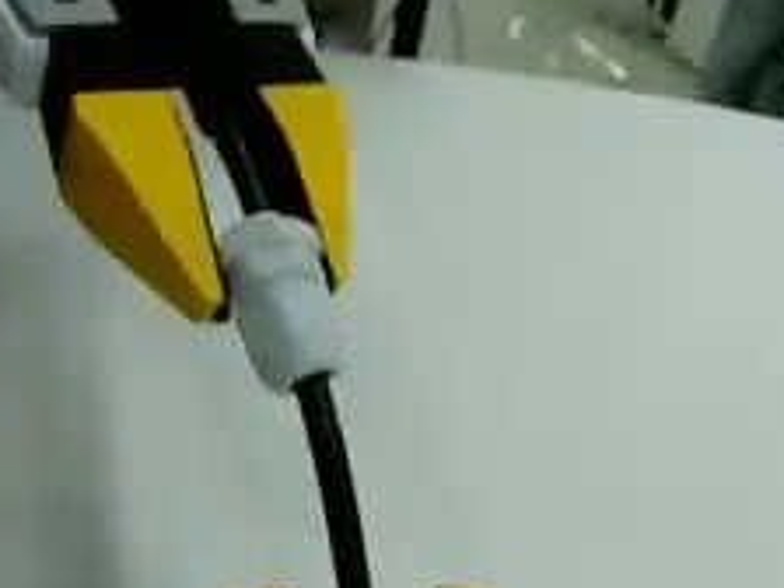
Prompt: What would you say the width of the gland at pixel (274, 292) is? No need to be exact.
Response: 18 millimetres

